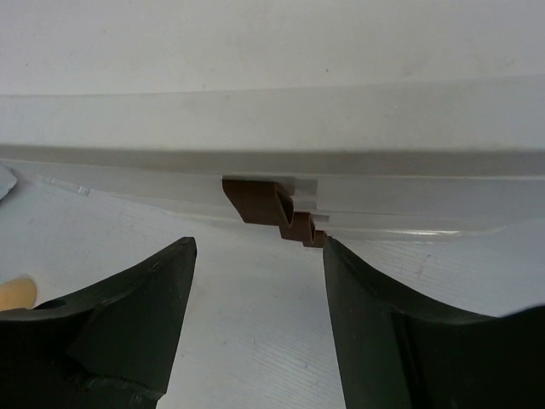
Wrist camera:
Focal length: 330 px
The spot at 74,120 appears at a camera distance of 10.1 cm.
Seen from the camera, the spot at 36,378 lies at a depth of 5.7 cm.
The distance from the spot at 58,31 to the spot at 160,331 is 10.6 cm.
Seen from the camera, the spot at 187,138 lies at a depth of 9.1 cm.
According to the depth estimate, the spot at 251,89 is 8.9 cm from the camera.
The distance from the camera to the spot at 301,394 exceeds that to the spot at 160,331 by 19.3 cm.
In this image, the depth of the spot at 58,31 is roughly 11.1 cm.
